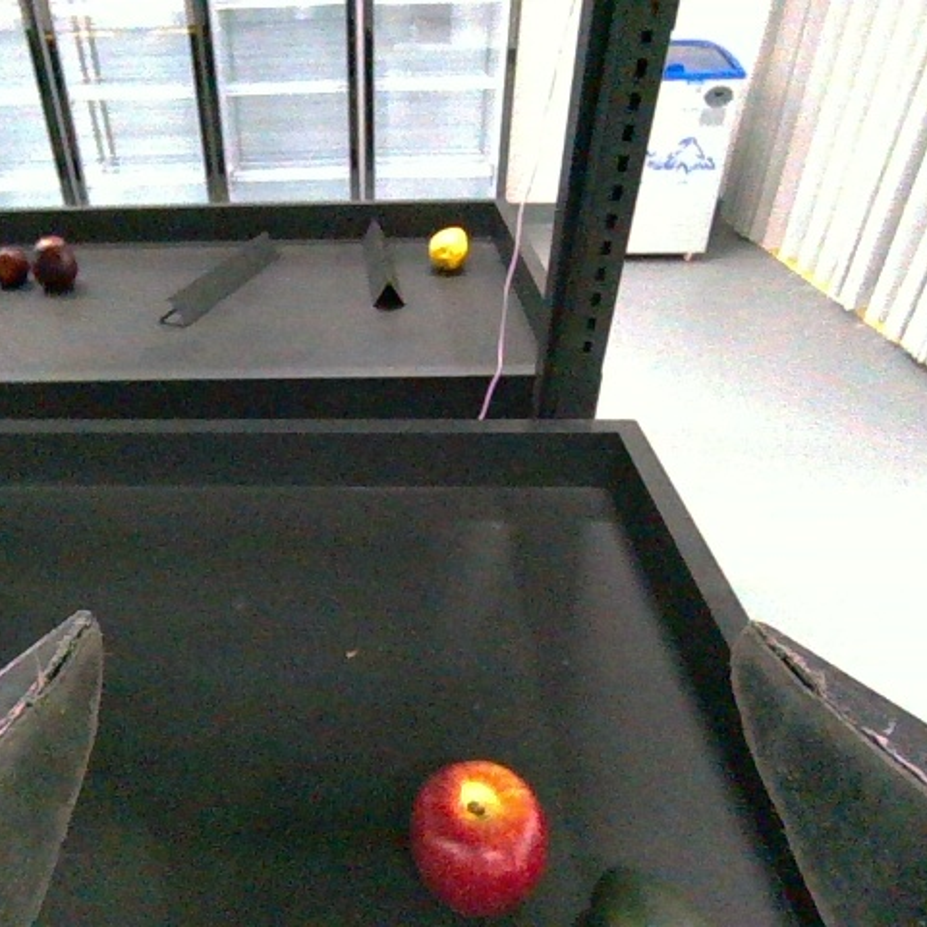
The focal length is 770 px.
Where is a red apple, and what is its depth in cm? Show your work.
Pixel: (479, 821)
Endpoints: (412, 839), (545, 839)
Size in the image = 545 − 412 = 133 px
Real size ≈ 7.8 cm
Depth = focal length × real size / size in the image = 770 × 7.8 / 133 = 45.2 cm
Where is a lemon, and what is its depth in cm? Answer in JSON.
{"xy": [450, 242], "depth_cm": 134.7}
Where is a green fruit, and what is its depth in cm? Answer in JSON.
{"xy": [630, 898], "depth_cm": 42.8}
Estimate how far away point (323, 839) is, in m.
0.50
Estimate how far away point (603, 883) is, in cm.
44.5
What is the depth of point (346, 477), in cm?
82.7
